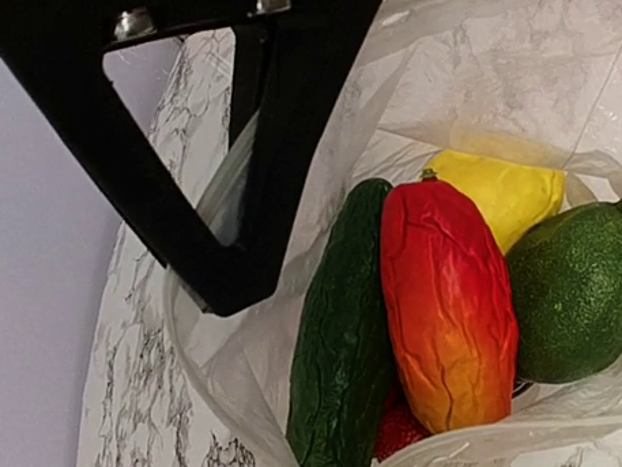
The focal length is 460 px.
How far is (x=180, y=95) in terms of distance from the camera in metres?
0.669

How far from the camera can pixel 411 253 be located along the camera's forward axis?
0.150 m

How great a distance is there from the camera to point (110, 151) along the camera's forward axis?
2.53 inches

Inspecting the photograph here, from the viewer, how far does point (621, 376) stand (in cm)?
20.1

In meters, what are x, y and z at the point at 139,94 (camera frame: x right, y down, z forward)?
(-0.282, -0.229, 0.698)

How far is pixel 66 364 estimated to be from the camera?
1.837 feet

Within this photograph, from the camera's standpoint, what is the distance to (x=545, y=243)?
0.517 feet

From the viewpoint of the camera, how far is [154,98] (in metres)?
0.718

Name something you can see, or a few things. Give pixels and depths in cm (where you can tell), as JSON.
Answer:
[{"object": "dark green cucumber", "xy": [338, 353], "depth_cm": 16.2}, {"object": "zip-top bag", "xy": [542, 94]}]

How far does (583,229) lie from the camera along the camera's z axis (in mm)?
151

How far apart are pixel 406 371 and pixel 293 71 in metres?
0.110

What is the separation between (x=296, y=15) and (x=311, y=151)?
0.028 m

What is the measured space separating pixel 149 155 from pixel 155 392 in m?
0.460

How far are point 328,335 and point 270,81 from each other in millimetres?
108

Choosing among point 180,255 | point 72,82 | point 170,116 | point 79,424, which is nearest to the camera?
point 72,82

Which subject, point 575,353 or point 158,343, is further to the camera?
point 158,343

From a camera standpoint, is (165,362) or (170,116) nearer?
(165,362)

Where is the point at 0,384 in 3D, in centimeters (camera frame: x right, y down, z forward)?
(-40.6, 18.5, 48.0)
